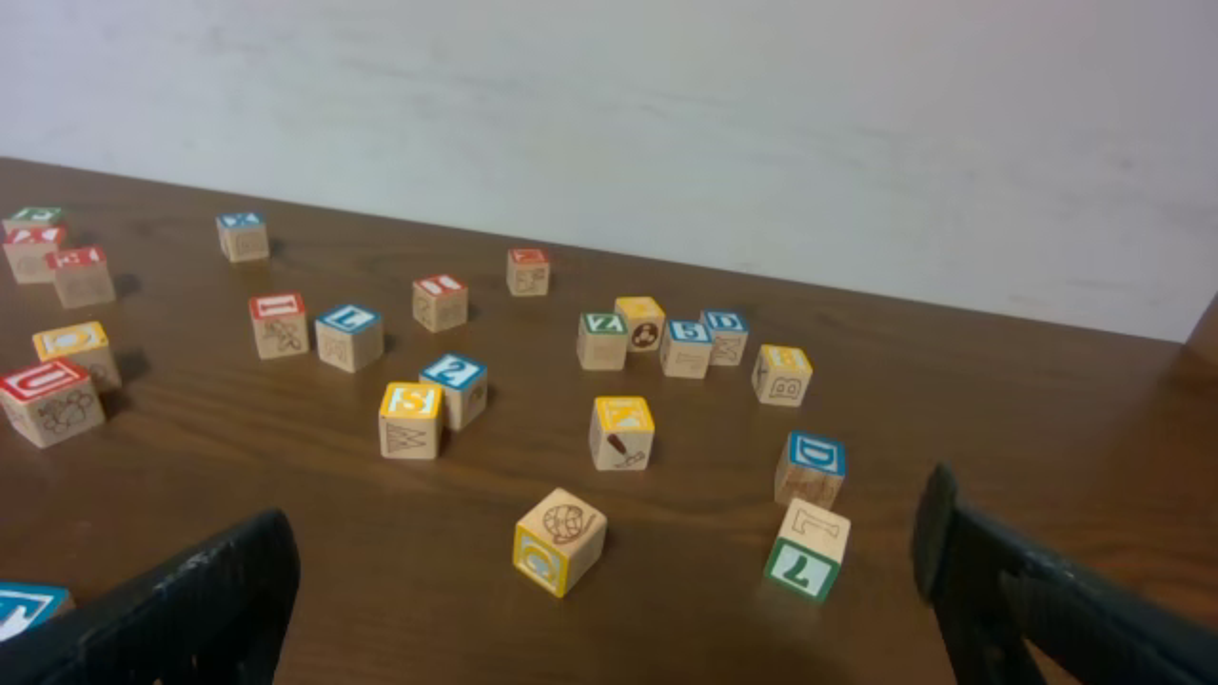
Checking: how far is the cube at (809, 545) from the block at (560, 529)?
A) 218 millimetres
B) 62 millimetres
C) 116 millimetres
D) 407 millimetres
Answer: C)
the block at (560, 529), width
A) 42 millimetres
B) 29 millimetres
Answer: A)
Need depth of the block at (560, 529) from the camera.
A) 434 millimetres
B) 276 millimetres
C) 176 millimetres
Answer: B)
